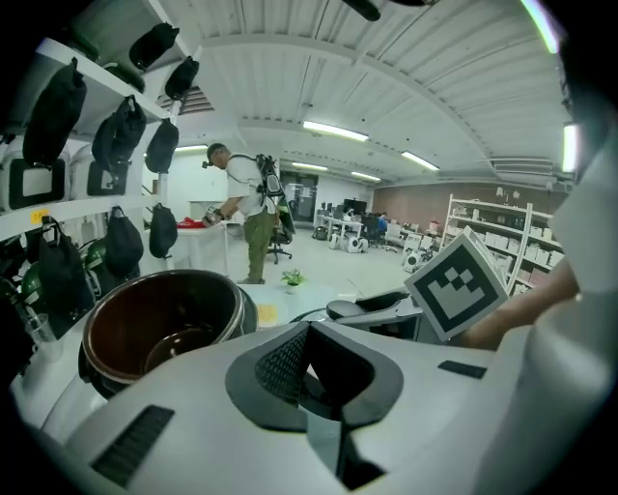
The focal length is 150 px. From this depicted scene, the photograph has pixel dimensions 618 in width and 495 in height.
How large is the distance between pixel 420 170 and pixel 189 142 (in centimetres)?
697.2

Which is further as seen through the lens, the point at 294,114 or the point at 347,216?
the point at 347,216

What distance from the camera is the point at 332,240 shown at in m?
3.864

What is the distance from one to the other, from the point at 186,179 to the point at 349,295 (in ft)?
16.113

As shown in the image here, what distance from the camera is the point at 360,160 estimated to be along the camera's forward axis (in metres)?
4.169

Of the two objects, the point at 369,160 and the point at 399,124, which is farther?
the point at 369,160

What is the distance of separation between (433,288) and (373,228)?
190.92 inches

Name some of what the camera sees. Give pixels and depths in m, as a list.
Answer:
- person [245, 207]: 1.213 m

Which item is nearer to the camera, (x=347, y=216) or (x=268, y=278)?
(x=268, y=278)

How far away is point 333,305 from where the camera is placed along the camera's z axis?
0.754ft

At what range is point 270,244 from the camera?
287.1cm

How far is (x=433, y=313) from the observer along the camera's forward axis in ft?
0.296

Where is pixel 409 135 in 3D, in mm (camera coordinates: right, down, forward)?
(2170, -2387, 2255)

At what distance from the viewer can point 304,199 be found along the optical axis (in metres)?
5.058

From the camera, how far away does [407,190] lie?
4.509 metres

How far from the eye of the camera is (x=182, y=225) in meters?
1.142

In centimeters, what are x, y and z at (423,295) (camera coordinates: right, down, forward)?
(9.5, 3.9, 9.8)

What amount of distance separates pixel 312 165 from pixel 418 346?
205.59 inches
